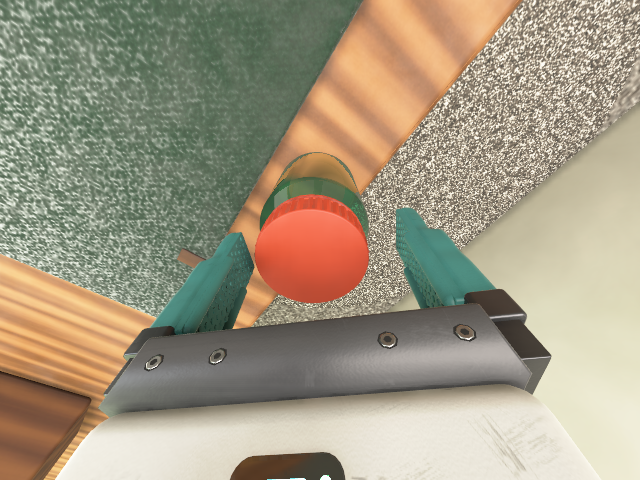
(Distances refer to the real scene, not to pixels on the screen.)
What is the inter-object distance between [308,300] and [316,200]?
2.60 inches

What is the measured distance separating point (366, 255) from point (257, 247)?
0.063 meters

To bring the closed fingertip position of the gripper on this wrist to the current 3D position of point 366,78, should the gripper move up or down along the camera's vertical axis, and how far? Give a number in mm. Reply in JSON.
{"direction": "up", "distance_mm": 138}

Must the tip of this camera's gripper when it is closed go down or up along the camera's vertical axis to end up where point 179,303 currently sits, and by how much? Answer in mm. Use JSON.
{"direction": "down", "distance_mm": 26}

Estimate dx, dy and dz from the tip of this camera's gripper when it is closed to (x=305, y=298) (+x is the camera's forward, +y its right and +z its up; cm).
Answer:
(0.4, -1.0, -3.8)

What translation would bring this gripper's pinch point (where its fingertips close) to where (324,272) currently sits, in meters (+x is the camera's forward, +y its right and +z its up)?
(-0.007, 0.003, -0.020)

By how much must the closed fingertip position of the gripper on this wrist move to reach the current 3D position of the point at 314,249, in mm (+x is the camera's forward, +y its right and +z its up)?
(-15, -3, -6)

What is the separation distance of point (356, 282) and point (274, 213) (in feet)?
0.216

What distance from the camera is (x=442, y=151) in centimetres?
91.7

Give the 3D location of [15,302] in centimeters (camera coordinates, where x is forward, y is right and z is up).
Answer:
(34.7, -43.9, -9.0)

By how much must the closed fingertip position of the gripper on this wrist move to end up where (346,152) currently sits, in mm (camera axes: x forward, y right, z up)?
(83, 26, 86)

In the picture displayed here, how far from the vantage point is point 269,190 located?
25.7cm

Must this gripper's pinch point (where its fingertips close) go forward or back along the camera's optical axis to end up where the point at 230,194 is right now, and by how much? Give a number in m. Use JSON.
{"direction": "forward", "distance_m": 0.098}

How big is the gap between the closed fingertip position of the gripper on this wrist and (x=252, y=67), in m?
0.157

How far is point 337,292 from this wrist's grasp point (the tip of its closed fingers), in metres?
0.036

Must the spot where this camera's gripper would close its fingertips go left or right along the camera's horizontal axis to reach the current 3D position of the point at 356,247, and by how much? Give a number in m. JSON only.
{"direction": "right", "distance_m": 0.021}

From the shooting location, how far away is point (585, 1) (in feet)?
2.305

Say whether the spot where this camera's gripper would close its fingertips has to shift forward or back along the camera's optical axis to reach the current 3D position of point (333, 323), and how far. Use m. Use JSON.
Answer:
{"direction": "back", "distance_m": 0.089}

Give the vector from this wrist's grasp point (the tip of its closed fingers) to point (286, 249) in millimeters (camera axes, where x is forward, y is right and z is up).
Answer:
(-15, -19, -6)

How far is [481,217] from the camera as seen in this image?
3.452 ft
